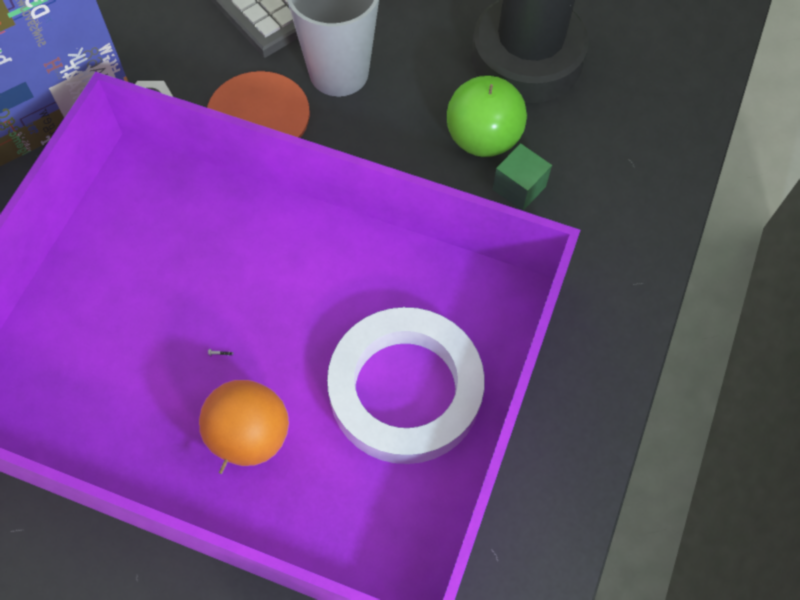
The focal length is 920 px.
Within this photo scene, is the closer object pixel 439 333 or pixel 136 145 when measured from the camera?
pixel 439 333

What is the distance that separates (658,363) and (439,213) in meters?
0.20

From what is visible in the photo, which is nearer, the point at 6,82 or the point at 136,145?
the point at 6,82

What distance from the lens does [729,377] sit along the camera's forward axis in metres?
1.44

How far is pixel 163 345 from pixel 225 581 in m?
0.18

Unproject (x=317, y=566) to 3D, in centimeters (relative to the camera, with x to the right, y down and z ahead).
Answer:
(-5.7, 18.5, 63.5)

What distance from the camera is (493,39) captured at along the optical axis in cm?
79.9

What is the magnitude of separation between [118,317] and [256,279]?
0.11 m

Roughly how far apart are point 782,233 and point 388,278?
3.070 feet

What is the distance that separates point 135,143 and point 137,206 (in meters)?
0.06

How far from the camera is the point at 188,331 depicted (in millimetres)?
711

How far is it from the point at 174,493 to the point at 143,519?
0.06 meters

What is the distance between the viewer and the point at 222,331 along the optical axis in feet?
2.33

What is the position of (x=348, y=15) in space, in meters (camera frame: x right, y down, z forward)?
(-0.045, -0.247, 0.797)

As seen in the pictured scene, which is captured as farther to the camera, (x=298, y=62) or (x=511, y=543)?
(x=298, y=62)

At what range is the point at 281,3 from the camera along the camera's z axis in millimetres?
837

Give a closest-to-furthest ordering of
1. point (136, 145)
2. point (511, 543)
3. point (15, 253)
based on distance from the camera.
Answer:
point (511, 543)
point (15, 253)
point (136, 145)

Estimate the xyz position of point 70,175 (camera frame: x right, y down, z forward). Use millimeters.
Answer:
(-263, -99, 733)

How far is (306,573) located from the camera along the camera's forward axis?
0.56 m

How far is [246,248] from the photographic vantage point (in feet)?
2.44

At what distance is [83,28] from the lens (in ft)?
2.35

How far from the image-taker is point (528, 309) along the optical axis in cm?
72.2

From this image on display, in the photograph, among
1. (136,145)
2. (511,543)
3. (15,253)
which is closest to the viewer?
(511,543)
